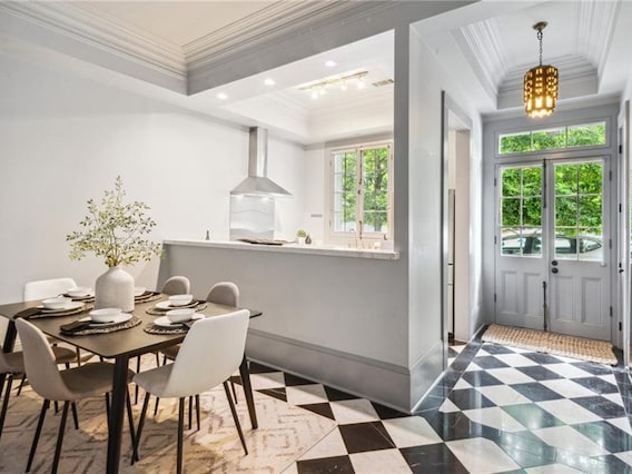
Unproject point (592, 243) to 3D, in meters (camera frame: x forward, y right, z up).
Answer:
(4.08, 3.26, -0.07)

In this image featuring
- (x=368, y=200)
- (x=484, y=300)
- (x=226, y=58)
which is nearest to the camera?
(x=226, y=58)

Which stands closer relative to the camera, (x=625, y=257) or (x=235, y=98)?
(x=625, y=257)

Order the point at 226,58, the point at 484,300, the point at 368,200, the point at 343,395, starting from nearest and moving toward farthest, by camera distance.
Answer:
the point at 343,395
the point at 226,58
the point at 484,300
the point at 368,200

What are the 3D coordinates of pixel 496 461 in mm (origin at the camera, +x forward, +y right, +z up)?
(1928, 999, -1237)

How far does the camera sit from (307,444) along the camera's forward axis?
2117 millimetres

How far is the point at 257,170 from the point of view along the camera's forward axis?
5243 mm

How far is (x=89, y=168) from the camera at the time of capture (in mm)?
3639

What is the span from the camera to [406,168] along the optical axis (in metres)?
2.51

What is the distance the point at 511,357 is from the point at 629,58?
2.86 m

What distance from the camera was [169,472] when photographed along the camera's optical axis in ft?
6.18

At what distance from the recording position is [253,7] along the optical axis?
3034 mm

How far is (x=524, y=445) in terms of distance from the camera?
207 centimetres

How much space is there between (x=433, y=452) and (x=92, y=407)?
2.29 metres

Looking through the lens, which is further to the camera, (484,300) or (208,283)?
(484,300)

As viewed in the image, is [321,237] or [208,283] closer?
[208,283]

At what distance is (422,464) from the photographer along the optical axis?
1.92 metres

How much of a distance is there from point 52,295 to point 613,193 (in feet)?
18.5

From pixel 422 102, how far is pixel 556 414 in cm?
246

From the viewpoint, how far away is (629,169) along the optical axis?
10.3 feet

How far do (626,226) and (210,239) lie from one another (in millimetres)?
4509

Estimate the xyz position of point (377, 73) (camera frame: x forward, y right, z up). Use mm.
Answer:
(4328, 757, 1991)

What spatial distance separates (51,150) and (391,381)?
3.59 meters
